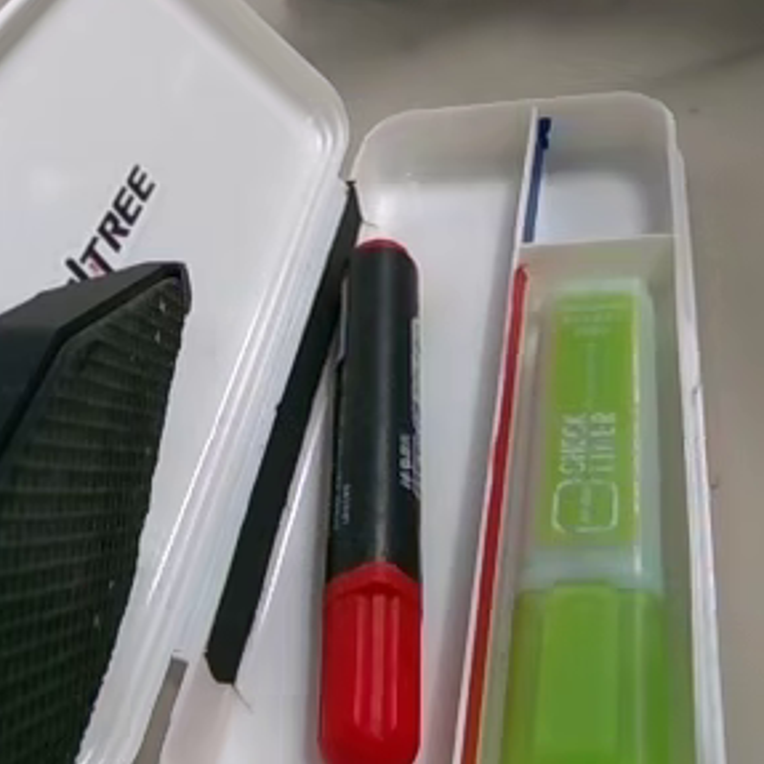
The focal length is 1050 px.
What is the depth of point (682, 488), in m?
0.207
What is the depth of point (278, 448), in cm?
22.8
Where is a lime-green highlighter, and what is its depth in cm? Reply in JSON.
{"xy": [586, 720], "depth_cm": 16.9}
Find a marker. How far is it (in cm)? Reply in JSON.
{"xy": [374, 597], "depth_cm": 19.3}
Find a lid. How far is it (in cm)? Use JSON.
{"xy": [126, 118], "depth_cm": 23.3}
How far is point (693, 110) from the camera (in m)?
0.296
